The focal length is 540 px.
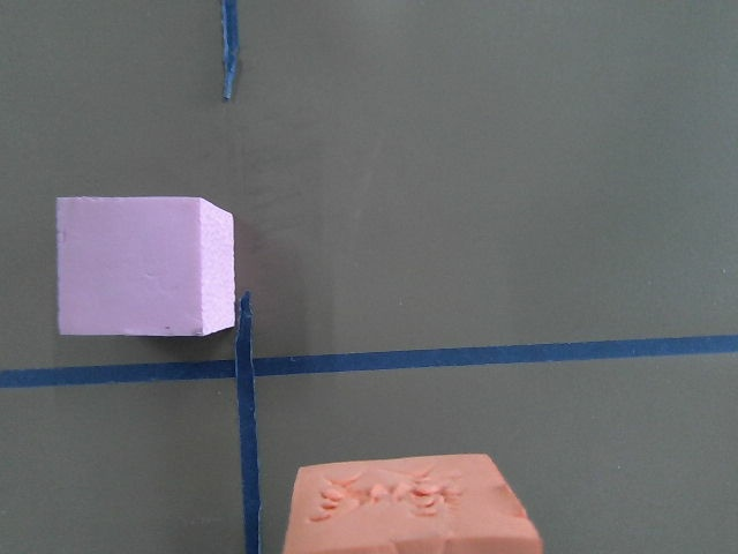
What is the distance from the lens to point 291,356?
321 millimetres

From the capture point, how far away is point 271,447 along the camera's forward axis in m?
0.321

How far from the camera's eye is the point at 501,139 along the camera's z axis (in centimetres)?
32.4

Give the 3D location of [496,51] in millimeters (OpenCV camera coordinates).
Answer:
(77, -138, 325)

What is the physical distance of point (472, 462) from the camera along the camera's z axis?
164 millimetres

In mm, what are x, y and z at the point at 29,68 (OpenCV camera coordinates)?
(-208, -129, 325)

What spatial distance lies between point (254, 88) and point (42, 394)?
226 mm

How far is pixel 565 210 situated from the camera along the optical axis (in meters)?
0.324

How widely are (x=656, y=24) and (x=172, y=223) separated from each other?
0.307 m

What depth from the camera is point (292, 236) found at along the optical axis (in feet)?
1.062

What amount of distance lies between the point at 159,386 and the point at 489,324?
0.662ft

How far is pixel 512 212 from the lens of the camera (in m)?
0.324

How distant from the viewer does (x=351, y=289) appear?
0.323m

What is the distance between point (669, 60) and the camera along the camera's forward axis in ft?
1.068

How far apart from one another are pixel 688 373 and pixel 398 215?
0.200 m

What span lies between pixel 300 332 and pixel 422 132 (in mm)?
142

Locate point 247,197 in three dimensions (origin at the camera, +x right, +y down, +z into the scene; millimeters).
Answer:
(-74, -49, 324)

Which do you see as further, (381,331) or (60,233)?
(381,331)

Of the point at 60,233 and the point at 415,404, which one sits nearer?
the point at 60,233

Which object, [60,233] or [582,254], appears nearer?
[60,233]

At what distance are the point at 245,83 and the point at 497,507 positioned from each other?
0.280 m
